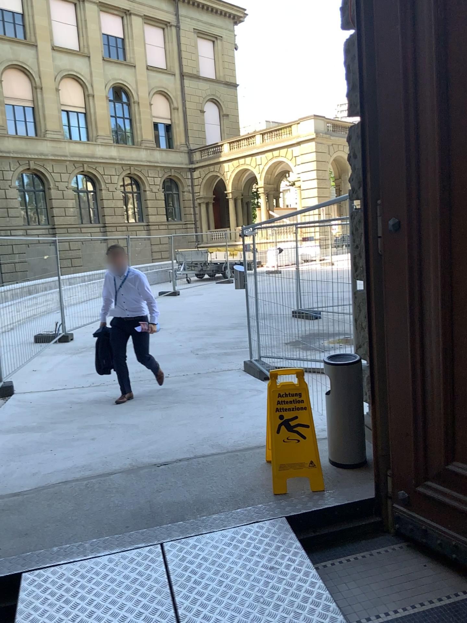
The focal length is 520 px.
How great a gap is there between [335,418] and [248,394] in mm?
2027

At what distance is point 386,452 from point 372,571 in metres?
0.54

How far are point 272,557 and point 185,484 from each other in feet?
2.70

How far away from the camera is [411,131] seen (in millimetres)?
2146

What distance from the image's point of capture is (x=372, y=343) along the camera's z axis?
2.51 m

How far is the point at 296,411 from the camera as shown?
2885 mm

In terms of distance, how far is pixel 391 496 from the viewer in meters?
2.54

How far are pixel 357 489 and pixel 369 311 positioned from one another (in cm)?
99

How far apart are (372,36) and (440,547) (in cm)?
228

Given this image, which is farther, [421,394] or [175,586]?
[421,394]

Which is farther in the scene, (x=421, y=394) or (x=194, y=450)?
(x=194, y=450)

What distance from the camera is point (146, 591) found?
209 centimetres

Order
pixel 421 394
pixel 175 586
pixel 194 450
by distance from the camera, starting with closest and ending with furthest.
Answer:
pixel 175 586 < pixel 421 394 < pixel 194 450

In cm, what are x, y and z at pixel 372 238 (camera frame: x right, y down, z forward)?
(65, -31, 241)

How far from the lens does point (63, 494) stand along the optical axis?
2.93m

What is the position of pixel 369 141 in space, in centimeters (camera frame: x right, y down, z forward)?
(62, -73, 233)

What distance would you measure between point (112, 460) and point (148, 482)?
1.62 ft

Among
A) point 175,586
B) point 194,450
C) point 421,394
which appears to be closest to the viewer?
point 175,586

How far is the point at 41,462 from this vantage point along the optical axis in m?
3.45

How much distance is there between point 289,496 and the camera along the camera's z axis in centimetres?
271

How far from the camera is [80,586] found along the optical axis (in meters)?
2.12

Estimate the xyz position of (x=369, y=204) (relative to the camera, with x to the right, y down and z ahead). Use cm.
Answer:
(64, -47, 242)
